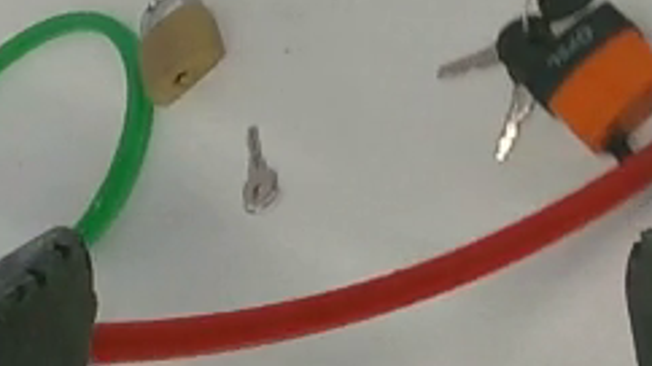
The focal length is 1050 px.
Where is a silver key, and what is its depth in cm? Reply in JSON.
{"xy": [265, 184], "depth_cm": 49.2}
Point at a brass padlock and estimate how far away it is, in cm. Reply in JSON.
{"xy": [181, 30], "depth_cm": 55.7}
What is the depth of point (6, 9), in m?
0.716
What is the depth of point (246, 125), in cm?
51.9
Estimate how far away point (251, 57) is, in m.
0.537
